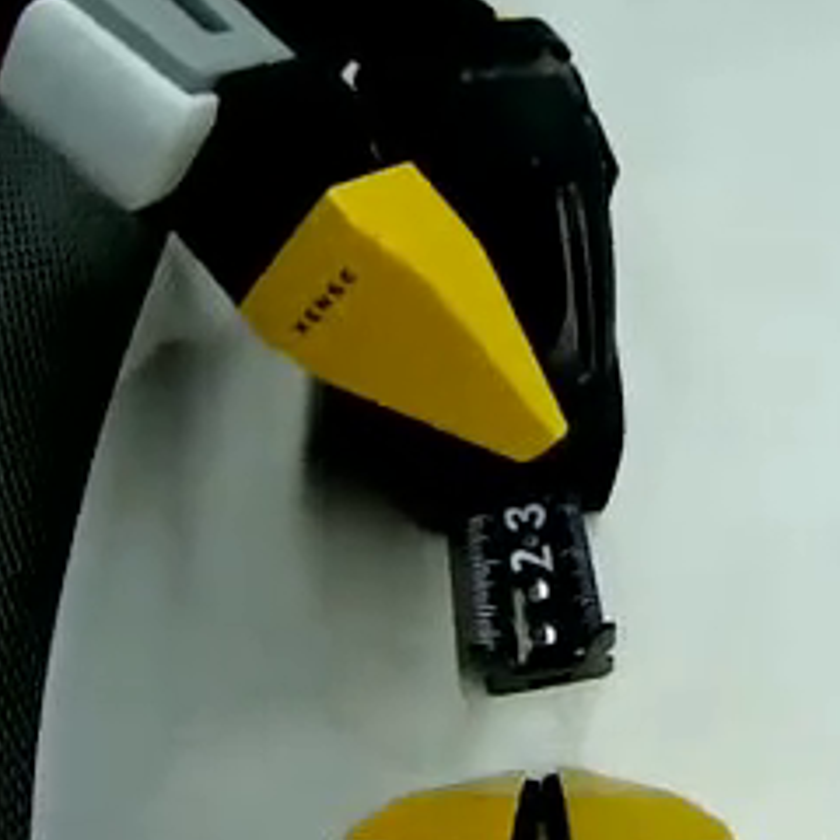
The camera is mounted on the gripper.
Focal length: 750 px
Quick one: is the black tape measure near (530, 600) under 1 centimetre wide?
Nope.
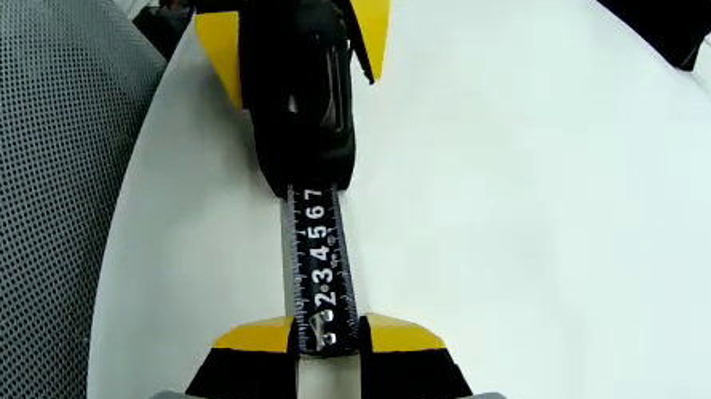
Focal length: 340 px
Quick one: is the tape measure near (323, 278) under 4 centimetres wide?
Yep.
